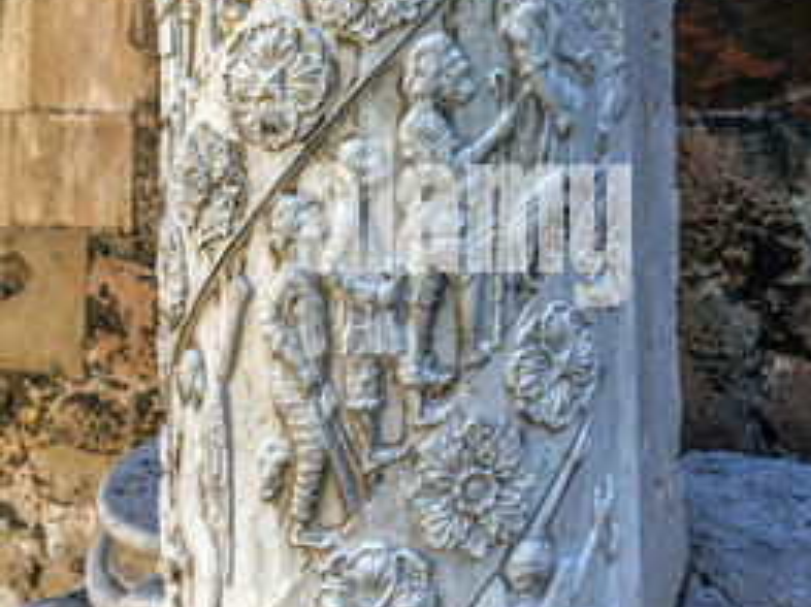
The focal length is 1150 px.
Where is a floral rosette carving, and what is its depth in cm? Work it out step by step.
Position in the image: (472, 487)
Opposite edges: (450, 549), (493, 425)
Span in pixels = √((493 - 450)² + (549 - 425)²) = 131 px
Actual span ≈ 12.1 cm
Depth = focal length × actual span / span in pixels = 1150 × 12.1 / 131 = 106.2 cm
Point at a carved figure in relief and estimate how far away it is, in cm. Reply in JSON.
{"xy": [212, 469], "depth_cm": 109.9}
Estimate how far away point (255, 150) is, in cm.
105.1
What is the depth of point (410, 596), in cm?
104.9
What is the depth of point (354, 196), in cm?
103.0
